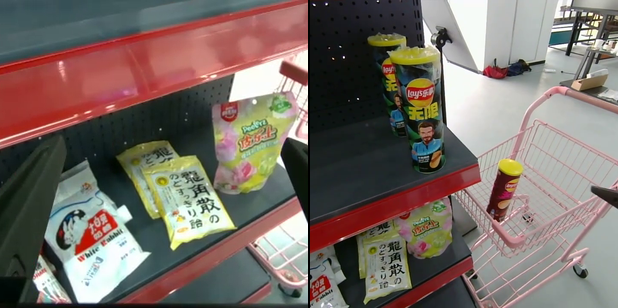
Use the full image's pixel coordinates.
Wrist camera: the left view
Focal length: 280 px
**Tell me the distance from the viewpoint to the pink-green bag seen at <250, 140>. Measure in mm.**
Around 525 mm

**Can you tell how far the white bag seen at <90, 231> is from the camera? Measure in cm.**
Around 48.2 cm

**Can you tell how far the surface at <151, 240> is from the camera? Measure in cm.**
Around 51.3 cm

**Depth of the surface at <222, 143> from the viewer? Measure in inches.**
Around 20.1 in

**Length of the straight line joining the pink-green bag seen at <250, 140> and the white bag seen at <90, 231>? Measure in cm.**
Around 33.1 cm

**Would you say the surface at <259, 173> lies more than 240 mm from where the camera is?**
Yes

